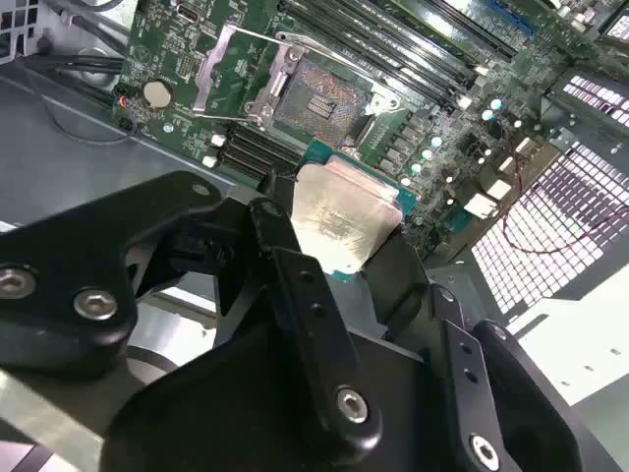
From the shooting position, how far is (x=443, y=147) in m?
0.317

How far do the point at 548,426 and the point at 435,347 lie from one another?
0.095ft

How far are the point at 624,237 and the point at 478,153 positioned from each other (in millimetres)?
126

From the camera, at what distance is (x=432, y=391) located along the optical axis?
82 millimetres

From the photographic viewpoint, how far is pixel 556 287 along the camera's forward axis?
23.8 centimetres

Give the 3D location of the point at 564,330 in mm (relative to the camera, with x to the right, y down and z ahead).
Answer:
(304, 117, 466)

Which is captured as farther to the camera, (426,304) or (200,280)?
(200,280)

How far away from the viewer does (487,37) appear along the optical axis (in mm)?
262

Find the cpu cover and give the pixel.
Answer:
(204, 87)

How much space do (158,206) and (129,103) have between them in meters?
0.258

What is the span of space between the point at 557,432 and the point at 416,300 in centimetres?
4.8

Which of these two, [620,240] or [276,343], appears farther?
[620,240]

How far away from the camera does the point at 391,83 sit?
11.28 inches

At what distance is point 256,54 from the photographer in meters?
0.279

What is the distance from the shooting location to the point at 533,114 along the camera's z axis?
0.299 metres

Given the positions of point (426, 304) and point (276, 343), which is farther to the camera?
point (426, 304)

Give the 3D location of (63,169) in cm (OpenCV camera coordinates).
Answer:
(-16.1, -4.2, 24.9)

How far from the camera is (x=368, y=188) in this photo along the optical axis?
13.9 cm
